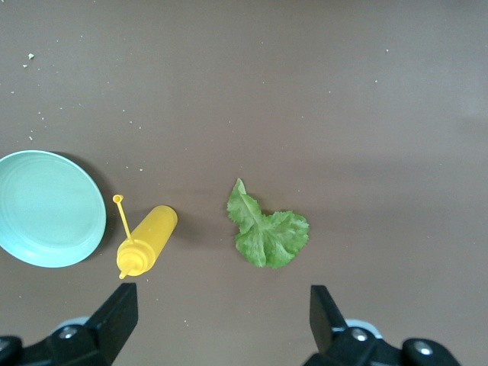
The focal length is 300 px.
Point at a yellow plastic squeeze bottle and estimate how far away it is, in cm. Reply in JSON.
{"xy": [139, 251], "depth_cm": 35.3}
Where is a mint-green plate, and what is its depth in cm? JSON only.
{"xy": [53, 215], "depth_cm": 49.3}
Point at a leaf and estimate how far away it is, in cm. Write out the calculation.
Position in the image: (270, 240)
Endpoints: (227, 210), (298, 252)
Size in the image = sqrt((298 - 227)**2 + (252 - 210)**2) = 82 px
Real size ~ 14.4 cm
Depth = focal length * real size / size in the image = 300 * 14.4 / 82 = 52.7 cm
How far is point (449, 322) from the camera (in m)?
0.556
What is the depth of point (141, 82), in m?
0.448
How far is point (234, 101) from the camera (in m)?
0.456
